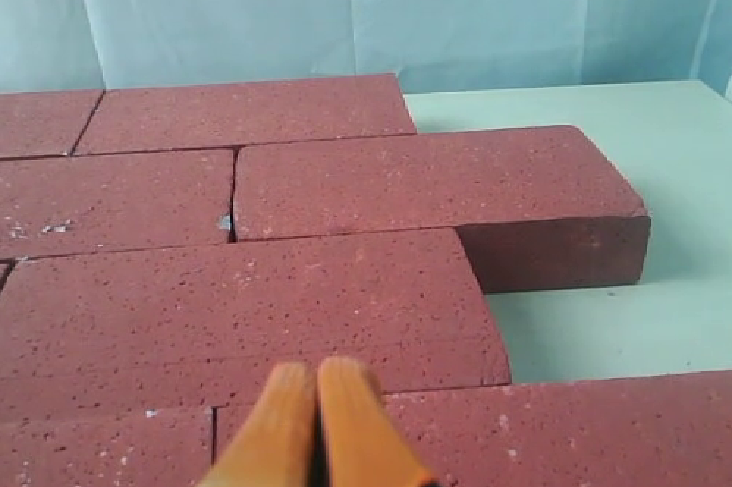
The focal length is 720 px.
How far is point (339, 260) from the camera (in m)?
0.377
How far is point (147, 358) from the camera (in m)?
0.321
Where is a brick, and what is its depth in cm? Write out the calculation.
Position in the image: (546, 213)
Edges: (235, 226), (642, 202)
Size in the image = √((642 − 235)² + (226 − 202)²) = 408 px
Physical size ≈ 23.2 cm
Depth = focal length × physical size / size in the image = 720 × 23.2 / 408 = 40.9 cm
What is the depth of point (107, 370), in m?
0.316
